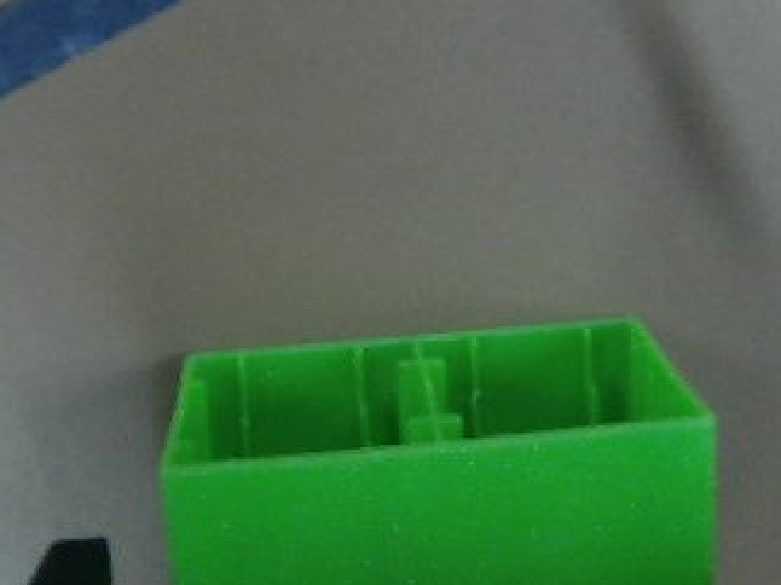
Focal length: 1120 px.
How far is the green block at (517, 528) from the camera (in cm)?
12.7
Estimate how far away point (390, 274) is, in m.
0.15
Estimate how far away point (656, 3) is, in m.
0.15
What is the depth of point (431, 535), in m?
0.13
